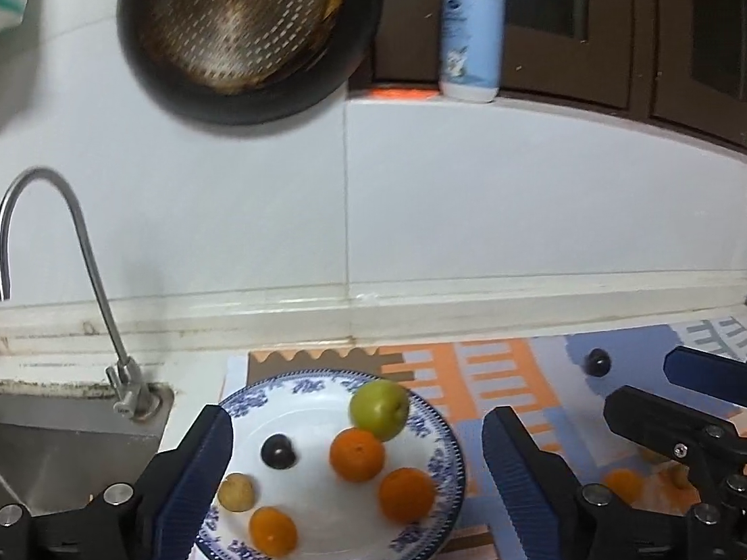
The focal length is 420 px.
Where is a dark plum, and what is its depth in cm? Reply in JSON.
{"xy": [277, 449], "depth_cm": 29.7}
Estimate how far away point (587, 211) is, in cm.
41.4
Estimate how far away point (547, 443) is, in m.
0.32
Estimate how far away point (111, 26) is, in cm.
26.5
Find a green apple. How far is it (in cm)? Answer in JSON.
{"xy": [379, 410], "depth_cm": 31.0}
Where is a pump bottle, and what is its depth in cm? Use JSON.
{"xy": [473, 13], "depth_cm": 30.2}
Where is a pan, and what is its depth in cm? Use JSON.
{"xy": [241, 6], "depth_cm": 24.6}
